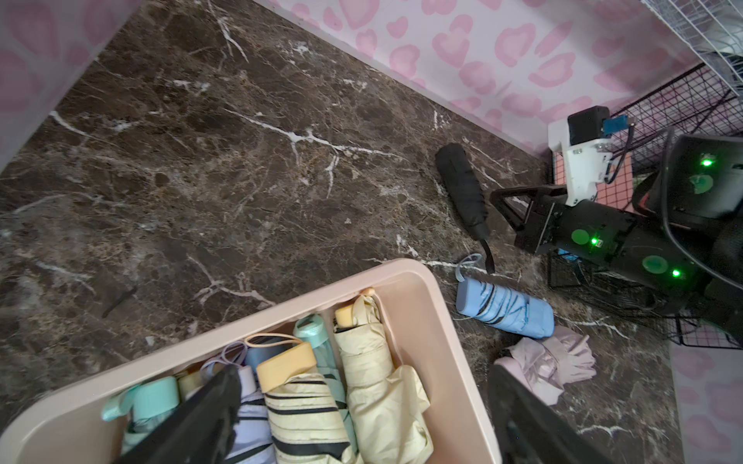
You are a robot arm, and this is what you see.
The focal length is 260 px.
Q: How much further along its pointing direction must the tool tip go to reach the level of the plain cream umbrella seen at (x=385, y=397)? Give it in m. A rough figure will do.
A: 0.11
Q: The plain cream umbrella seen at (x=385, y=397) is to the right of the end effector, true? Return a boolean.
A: true
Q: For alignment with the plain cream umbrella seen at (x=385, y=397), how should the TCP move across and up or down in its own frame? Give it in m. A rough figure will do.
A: right by 0.02 / down by 0.18
